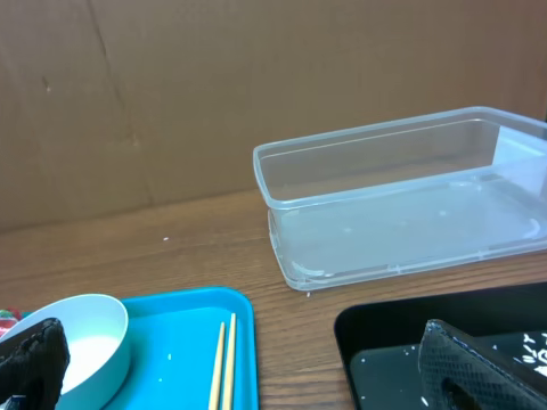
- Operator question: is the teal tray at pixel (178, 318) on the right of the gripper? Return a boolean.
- false
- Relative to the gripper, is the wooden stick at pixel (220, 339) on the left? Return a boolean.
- true
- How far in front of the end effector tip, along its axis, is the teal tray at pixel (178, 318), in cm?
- about 21.8 centimetres
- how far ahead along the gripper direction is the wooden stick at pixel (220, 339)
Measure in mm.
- about 178 millimetres
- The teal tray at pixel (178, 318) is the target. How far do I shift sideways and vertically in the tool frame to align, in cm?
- left by 6.5 centimetres, then down by 18.9 centimetres
